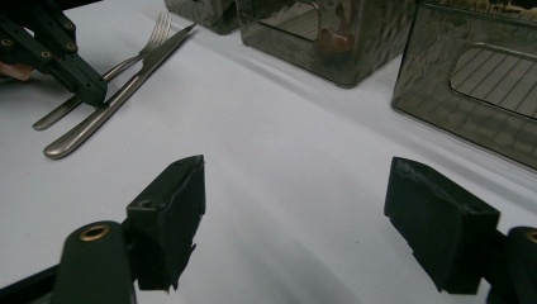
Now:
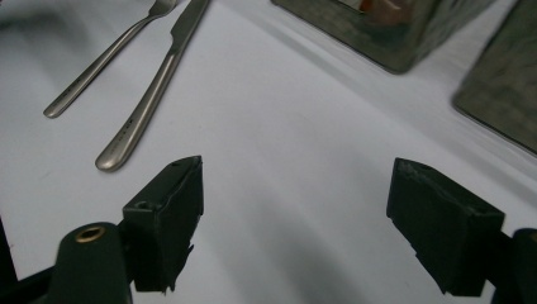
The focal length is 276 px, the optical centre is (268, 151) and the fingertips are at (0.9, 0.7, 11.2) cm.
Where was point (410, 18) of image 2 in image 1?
[353, 44]
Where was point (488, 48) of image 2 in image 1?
[404, 55]
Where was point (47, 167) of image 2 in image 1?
[27, 169]
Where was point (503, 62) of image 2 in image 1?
[419, 64]
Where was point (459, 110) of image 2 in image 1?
[398, 111]
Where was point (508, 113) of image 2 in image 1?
[435, 109]
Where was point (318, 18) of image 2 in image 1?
[281, 51]
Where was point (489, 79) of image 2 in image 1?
[413, 80]
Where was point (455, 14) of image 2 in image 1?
[385, 40]
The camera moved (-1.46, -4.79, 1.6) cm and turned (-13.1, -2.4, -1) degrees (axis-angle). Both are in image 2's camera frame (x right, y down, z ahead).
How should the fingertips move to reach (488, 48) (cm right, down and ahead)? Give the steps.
Match in image 1: (404, 55)
Lens distortion: small
Without the rotation = (404, 55) rotated by (13.1, 2.4, 1) degrees = (438, -24)
Parallax in y = -24 - 48 = -72 px
Pixels from centre = -24 - 151 = -175 px
Depth = (focal length * move down - pixels from centre * move ahead) / parallax = (276 * (-4.79) - (-175) * 1.6) / (-72) = (-1322.04 - (-280)) / (-72) = -1042.04 / (-72) = 14.5 cm
Right of the camera = (x - centre x) * depth / focal length = (488 - 268) * 14.5 / 276 = 11.6 cm
Down from the camera = (y - centre y) * depth / focal length = (48 - 151) * 14.5 / 276 = -5.4 cm
Offset = (right, down, depth) - fingertips = (11.6, -5.4, 14.5) - (0.9, 0.7, 11.2) = (10.7, -6.1, 3.3) cm
Between the fingers? no
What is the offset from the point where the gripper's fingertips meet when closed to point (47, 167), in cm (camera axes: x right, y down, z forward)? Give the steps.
Match in image 1: (27, 169)
Lens distortion: small
Without the rotation = (27, 169) rotated by (13.1, 2.4, 1) degrees = (44, 102)
Parallax in y = 102 - 167 = -65 px
Pixels from centre = 102 - 151 = -49 px
Depth = (focal length * move down - pixels from centre * move ahead) / parallax = (276 * (-4.79) - (-49) * 1.6) / (-65) = (-1322.04 - (-78.4)) / (-65) = -1243.64 / (-65) = 19.1 cm
Right of the camera = (x - centre x) * depth / focal length = (47 - 268) * 19.1 / 276 = -15.3 cm
Down from the camera = (y - centre y) * depth / focal length = (167 - 151) * 19.1 / 276 = 1.1 cm
Offset = (right, down, depth) - fingertips = (-15.3, 1.1, 19.1) - (0.9, 0.7, 11.2) = (-16.2, 0.4, 7.9) cm
Between the fingers? no
